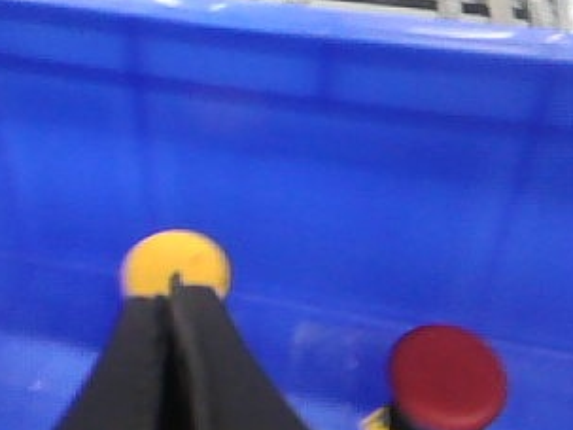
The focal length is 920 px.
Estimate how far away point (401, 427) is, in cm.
30.8
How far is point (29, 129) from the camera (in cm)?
36.5
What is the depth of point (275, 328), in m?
0.390
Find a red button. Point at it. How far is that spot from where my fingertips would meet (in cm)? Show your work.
Where the fingertips would meet: pixel (171, 361), depth ≈ 11.7 cm
Red button: pixel (447, 376), depth ≈ 29.5 cm
Forward = object depth − fingertip depth = 29.5 − 11.7 = 17.8 cm
Right of the fingertips ≈ 8.8 cm
Down from the fingertips ≈ 5.3 cm
Distance = √(forward² + right² + down²) = √(17.8² + 8.8² + 5.3²) = 20.6 cm
